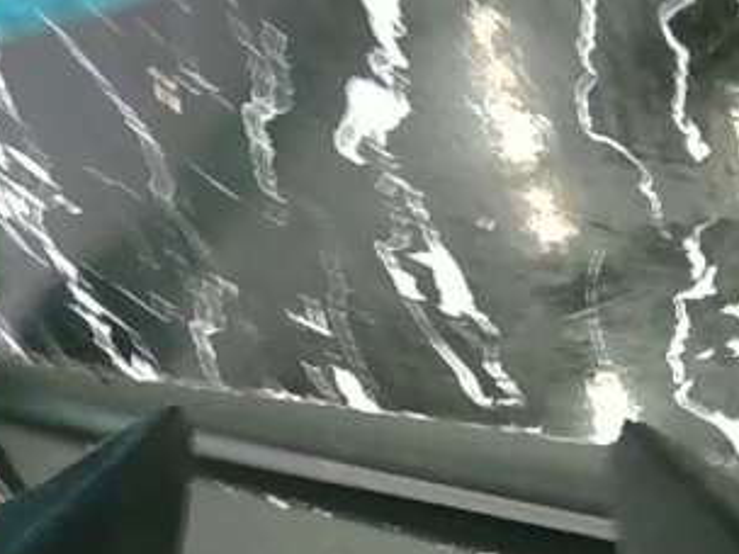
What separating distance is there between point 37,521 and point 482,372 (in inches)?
4.85

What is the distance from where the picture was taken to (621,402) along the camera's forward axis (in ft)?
0.614

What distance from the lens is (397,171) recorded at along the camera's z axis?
7.57 inches

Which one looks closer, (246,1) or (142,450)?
(142,450)

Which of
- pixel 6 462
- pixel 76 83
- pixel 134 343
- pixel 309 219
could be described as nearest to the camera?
pixel 309 219

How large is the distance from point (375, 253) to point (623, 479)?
0.084m

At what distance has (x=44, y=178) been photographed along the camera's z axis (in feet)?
0.946

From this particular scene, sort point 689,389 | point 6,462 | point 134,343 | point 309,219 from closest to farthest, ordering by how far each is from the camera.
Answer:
1. point 689,389
2. point 309,219
3. point 134,343
4. point 6,462

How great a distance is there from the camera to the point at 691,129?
0.479 feet

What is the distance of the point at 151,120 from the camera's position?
236 millimetres

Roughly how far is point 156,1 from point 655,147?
116 millimetres

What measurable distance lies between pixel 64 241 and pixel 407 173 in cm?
15.3

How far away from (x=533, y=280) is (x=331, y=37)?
2.38 inches

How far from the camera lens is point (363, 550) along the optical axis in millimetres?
287

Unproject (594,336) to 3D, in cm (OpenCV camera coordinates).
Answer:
(4.3, 1.2, 18.2)

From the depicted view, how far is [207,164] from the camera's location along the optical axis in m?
0.231

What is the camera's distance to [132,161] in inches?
9.94

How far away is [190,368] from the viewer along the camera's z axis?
0.972ft

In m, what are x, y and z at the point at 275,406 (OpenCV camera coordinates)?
(-0.027, 0.038, 0.277)

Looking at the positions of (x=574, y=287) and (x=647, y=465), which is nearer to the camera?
(x=647, y=465)

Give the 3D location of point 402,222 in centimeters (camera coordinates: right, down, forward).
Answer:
(0.7, -1.1, 19.9)

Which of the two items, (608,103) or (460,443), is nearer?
(608,103)

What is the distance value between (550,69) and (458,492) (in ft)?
0.413
